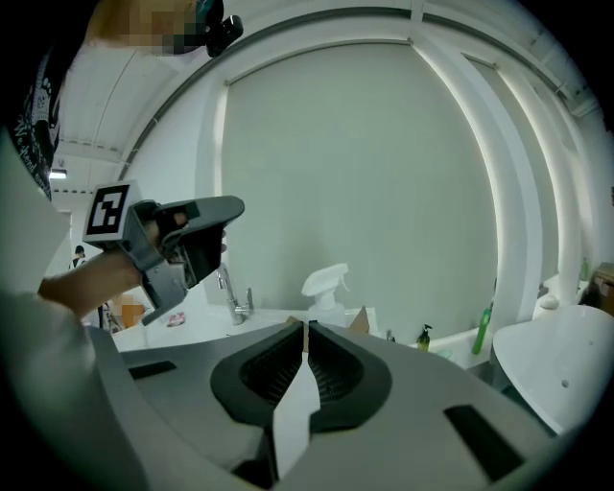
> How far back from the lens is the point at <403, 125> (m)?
It's 0.526 metres away.
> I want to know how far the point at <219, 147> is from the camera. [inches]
Looks like 30.4 inches.
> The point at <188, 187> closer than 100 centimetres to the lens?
yes
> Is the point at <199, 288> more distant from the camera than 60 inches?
no
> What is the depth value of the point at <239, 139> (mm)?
Around 746 millimetres.
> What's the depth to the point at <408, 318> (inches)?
23.3 inches.
